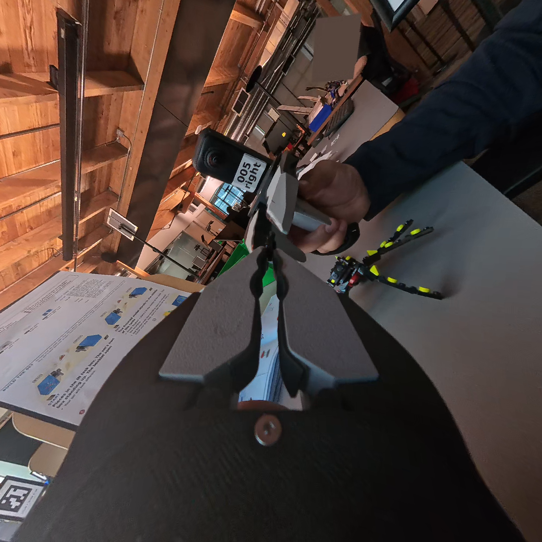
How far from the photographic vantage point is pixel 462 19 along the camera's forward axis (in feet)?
8.237

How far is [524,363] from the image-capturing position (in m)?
0.119

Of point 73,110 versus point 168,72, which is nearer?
point 73,110

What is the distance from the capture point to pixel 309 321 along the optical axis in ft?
0.269

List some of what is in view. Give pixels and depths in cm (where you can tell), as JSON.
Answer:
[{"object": "green bin", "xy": [234, 259]}, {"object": "grey table", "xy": [469, 322], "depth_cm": 15.2}, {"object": "instruction board", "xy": [73, 337], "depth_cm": 41.3}]

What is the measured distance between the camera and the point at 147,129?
4.013 metres

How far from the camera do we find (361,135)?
2.016 ft

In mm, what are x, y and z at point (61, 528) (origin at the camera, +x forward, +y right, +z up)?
(38, -35, -43)

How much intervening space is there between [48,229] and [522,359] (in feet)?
18.665

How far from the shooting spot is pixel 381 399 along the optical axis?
59 millimetres

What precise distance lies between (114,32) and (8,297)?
4733 millimetres

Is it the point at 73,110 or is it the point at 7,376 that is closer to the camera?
the point at 7,376

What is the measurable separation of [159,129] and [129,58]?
0.915 metres

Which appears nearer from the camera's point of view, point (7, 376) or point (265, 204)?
point (265, 204)

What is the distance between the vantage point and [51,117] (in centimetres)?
290.0

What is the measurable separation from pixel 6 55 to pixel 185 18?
2049mm

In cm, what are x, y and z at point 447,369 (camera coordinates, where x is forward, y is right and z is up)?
(14.6, 11.3, -6.4)

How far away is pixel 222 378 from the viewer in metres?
0.066
